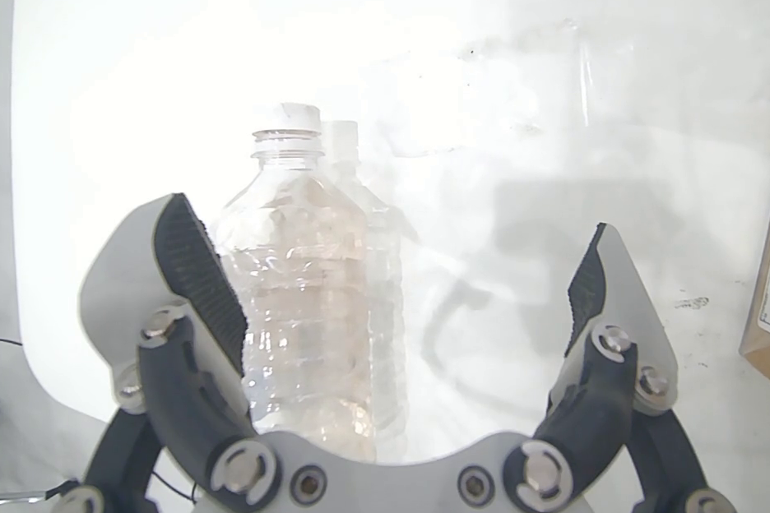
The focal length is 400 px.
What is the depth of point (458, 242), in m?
0.189
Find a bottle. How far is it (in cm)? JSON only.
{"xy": [342, 133], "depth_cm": 19.9}
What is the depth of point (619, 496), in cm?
17.3
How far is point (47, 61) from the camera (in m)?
0.254
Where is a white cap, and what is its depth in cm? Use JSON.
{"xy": [288, 115], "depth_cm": 16.4}
